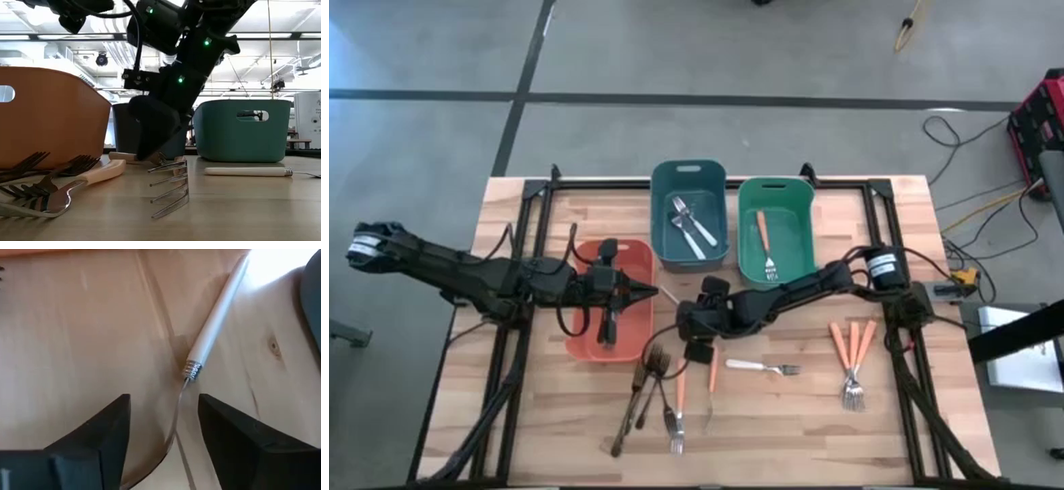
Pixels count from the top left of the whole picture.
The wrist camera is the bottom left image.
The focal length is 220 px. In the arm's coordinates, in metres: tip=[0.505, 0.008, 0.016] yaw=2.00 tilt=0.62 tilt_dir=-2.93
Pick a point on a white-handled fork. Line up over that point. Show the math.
White-handled fork: at (212, 322)
Spot straight below the gripper: (164, 406)
Error right in the image ≈ 0.027 m
Error up in the image ≈ 0.048 m
Image right, in the arm's axes = (cos(yaw), sin(yaw)) = (cos(2.00), sin(2.00)) = (-0.416, 0.909)
Image up, in the arm's axes = (-sin(yaw), cos(yaw)) = (-0.909, -0.416)
Move = error right × image right + error up × image up = 0.027 × (-0.416, 0.909) + 0.048 × (-0.909, -0.416) = (-0.055, 0.005) m
New position = tip + move = (0.505, 0.008) + (-0.055, 0.005) = (0.450, 0.013) m
Length of the move = √((-0.055)² + 0.005²) = 0.055 m
Lined up before moving (within 0.02 m)? 0.055 ≥ 0.02, so no
